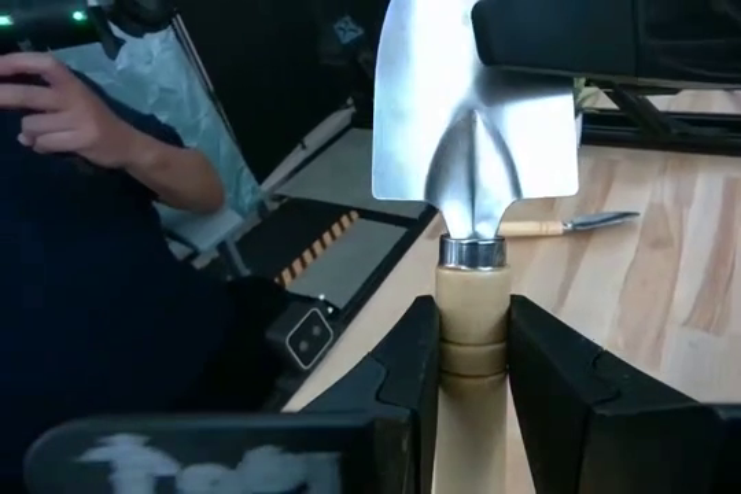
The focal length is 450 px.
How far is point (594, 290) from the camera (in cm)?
41.4
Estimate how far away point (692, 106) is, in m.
0.60
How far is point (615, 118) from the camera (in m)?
0.61
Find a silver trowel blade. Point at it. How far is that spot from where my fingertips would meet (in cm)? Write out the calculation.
Where the fingertips would meet: pixel (480, 321), depth ~ 10.9 cm
Silver trowel blade: pixel (474, 129), depth ~ 9.8 cm
Forward = object depth - fingertip depth = 9.8 - 10.9 = -1.1 cm
Right of the fingertips ~ -0.2 cm
Down from the fingertips ~ -4.4 cm
Straight-line distance = sqrt(forward**2 + right**2 + down**2) = sqrt((-1.1)**2 + (-0.2)**2 + (-4.4)**2) = 4.5 cm
